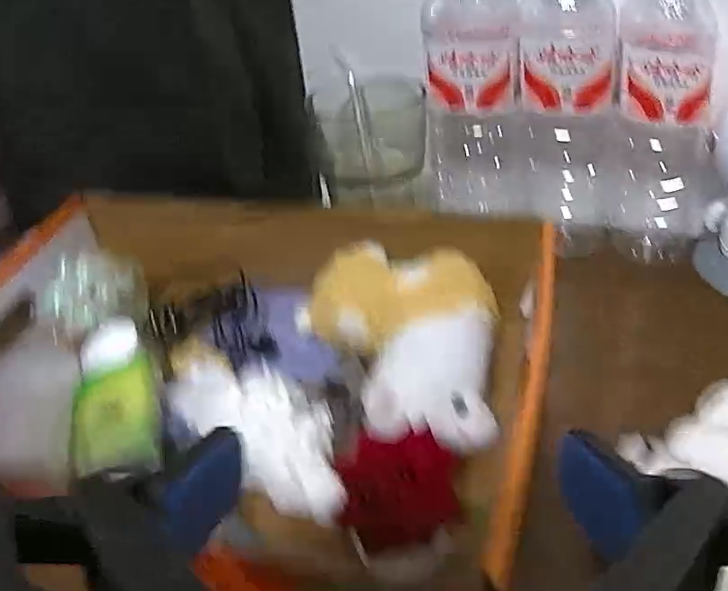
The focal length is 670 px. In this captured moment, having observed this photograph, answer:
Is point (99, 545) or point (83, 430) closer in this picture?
point (99, 545)

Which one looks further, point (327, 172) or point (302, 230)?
point (327, 172)

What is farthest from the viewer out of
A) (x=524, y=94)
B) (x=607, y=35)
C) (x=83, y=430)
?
(x=524, y=94)

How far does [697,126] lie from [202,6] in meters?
0.308

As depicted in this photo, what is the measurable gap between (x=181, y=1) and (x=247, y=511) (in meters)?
0.289

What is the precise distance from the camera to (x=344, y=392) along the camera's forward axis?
0.346 meters

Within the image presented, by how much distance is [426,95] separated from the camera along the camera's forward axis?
0.426 metres

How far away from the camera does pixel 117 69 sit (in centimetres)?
41.4

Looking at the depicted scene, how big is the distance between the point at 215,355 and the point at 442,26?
0.784 feet

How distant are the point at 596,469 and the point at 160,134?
0.393m

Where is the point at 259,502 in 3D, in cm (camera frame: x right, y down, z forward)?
(-5.0, 9.8, 30.3)

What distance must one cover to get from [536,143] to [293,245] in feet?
0.549

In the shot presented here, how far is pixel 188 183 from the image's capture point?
44.6 centimetres

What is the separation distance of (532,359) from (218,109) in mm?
252

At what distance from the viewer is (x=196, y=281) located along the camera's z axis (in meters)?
0.454

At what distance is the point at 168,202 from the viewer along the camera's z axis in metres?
0.429

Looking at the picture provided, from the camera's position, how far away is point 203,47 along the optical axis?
0.375 m

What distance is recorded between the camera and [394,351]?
32.1 cm

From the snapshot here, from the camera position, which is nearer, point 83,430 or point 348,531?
point 348,531

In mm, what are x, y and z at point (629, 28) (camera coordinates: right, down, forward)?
(155, -158, 349)

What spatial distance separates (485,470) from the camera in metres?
0.293

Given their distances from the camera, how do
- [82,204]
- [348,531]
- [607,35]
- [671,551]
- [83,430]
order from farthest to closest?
[82,204], [607,35], [83,430], [348,531], [671,551]

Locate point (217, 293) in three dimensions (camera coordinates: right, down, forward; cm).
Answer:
(-9.7, -0.1, 43.3)
